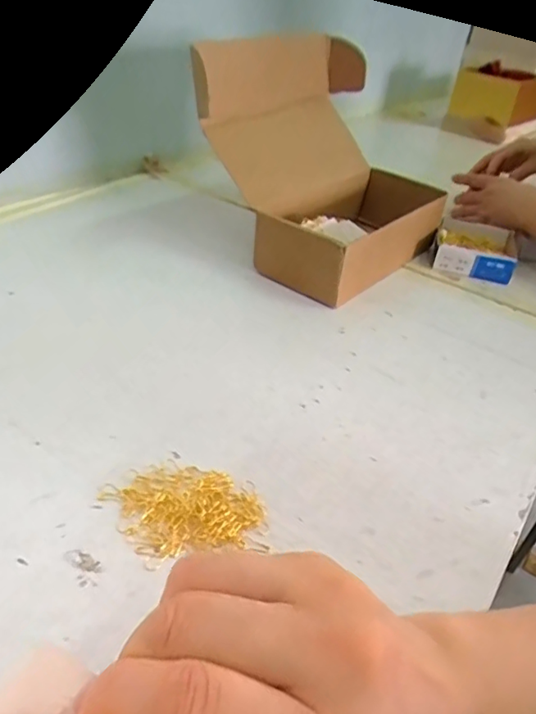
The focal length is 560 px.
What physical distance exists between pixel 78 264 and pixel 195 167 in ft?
1.072

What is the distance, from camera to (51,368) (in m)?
0.478

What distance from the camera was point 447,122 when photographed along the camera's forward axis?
151.3 cm

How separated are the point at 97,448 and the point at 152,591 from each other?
0.125 m

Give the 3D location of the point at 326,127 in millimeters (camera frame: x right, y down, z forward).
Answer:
(77, -304, 735)

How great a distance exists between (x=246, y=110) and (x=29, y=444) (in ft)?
1.481

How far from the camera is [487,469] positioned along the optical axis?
1.429 ft

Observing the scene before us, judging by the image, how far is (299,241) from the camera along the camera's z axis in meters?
0.604

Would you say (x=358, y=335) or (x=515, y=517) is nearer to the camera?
(x=515, y=517)

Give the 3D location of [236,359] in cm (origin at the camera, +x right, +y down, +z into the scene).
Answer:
(-2.9, 0.3, 51.9)

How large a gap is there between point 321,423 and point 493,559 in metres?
0.160

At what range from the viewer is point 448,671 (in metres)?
0.179

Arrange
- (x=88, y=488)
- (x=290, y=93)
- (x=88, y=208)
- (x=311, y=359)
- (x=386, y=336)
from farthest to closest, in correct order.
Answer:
(x=88, y=208) → (x=290, y=93) → (x=386, y=336) → (x=311, y=359) → (x=88, y=488)

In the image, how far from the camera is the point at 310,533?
367mm

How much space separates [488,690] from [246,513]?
21.2 centimetres

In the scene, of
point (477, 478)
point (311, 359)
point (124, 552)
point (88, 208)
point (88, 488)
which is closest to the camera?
point (124, 552)

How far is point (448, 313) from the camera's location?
0.616 metres

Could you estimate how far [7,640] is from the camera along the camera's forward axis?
29.4cm

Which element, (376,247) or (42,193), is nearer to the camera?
(376,247)

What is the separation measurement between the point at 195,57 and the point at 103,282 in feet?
0.840

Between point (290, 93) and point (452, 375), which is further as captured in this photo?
point (290, 93)

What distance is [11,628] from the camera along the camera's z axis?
29.9 cm

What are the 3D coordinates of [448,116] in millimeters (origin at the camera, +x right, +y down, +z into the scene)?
(489, -651, 1503)
